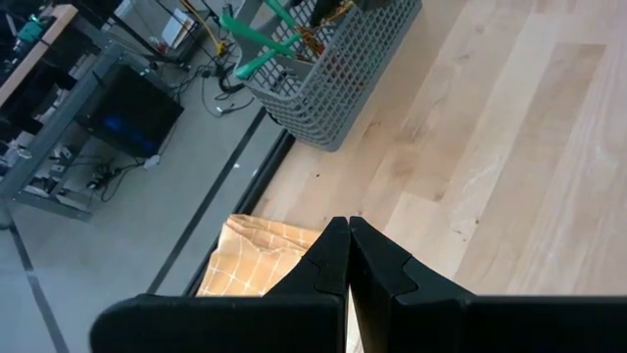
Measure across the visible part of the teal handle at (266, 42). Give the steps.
Actual size ≈ 10.4 cm
Endpoints: (220, 19), (293, 56)
Size in pixels = √((293 - 220)² + (56 - 19)²) = 82 px
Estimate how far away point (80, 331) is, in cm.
178.7
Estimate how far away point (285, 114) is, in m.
0.429
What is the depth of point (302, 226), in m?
0.447
